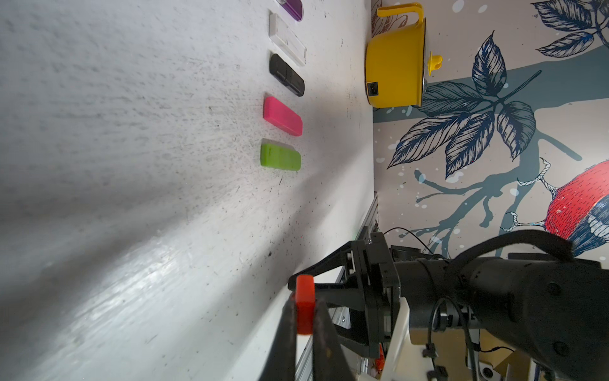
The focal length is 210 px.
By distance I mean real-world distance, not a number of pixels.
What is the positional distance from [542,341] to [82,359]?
222mm

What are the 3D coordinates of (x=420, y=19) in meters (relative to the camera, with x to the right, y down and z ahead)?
(0.238, -0.330, 0.435)

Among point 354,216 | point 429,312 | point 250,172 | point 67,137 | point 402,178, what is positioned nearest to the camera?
point 67,137

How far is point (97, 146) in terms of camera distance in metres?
0.087

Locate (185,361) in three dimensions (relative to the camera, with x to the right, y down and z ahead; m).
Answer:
(-0.070, 0.094, 0.127)

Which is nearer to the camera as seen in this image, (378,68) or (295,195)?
(295,195)

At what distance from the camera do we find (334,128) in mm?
335

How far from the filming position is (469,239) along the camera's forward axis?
651 millimetres

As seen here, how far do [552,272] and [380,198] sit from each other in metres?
0.629

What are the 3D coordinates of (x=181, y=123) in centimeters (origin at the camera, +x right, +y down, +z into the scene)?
(-6.7, -3.4, 11.7)

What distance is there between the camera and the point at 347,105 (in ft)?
1.282

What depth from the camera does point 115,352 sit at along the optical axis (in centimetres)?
9.7

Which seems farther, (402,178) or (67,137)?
(402,178)

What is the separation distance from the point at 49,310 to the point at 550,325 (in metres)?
0.234

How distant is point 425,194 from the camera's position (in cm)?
67.0

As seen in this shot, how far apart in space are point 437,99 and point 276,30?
56.5cm

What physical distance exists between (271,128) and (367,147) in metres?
0.425

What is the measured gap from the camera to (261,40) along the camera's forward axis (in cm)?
17.2

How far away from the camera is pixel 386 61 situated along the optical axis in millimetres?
472

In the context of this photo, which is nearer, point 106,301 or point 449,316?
point 106,301

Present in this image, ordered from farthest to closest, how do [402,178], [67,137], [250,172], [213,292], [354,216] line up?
1. [402,178]
2. [354,216]
3. [250,172]
4. [213,292]
5. [67,137]

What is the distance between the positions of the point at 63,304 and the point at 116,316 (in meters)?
0.021

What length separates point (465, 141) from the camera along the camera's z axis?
0.578m
